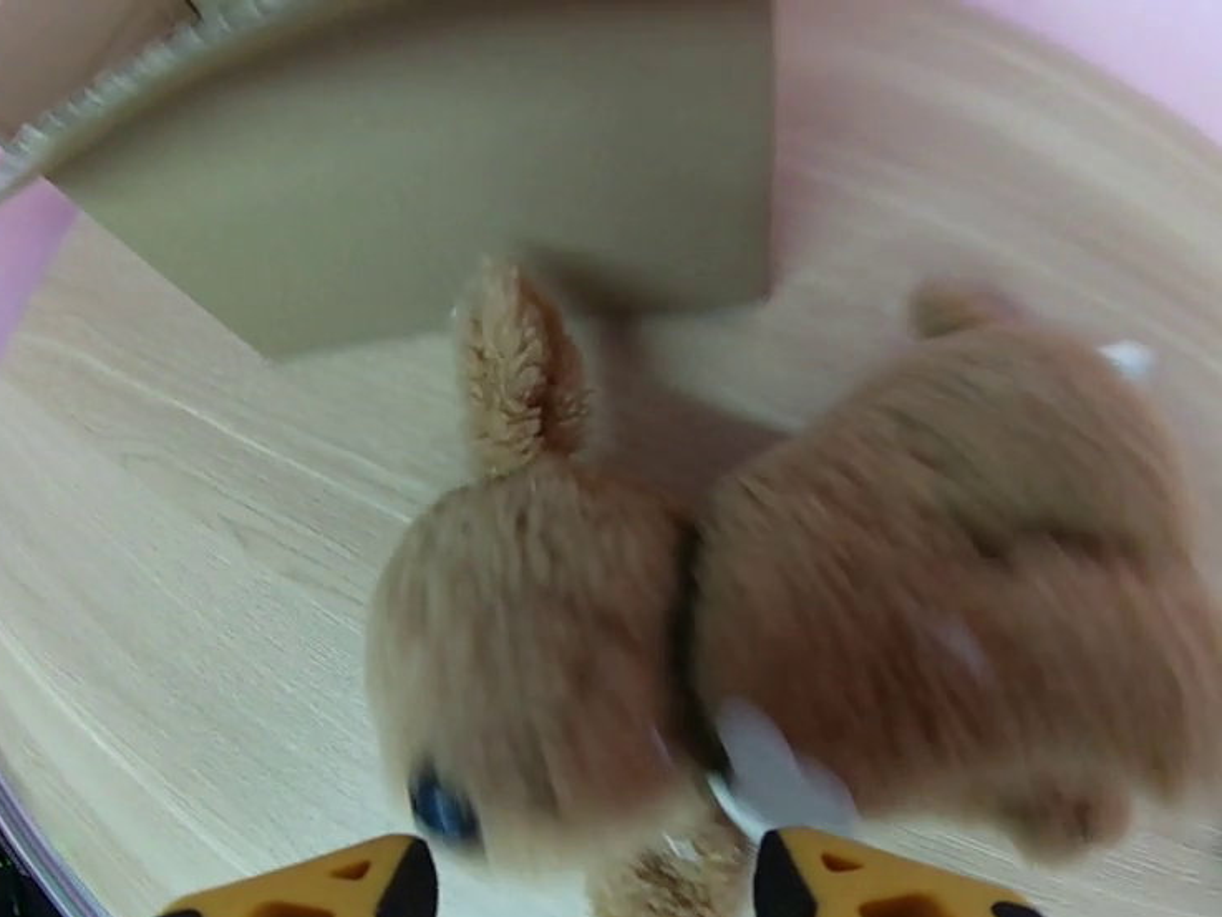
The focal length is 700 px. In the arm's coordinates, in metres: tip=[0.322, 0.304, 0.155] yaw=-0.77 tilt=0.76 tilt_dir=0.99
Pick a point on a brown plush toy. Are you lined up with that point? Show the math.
Brown plush toy: at (987, 501)
Spot straight below the gripper: (668, 773)
Gap right in the image ≈ 0.077 m
Gap up in the image ≈ 0.060 m
Image right, in the arm's axes = (cos(yaw), sin(yaw)) = (cos(-0.77), sin(-0.77)) = (0.718, -0.696)
Image up, in the arm's axes = (-sin(yaw), cos(yaw)) = (0.696, 0.718)
Move = gap right × image right + gap up × image up = 0.077 × (0.718, -0.696) + 0.060 × (0.696, 0.718) = (0.097, -0.011) m
Target = tip + move = (0.322, 0.304) + (0.097, -0.011) = (0.419, 0.293) m
Distance to move = √(0.097² + (-0.011)²) = 0.098 m
Lined up (within 0.02 m)? 0.098 ≥ 0.02, so no
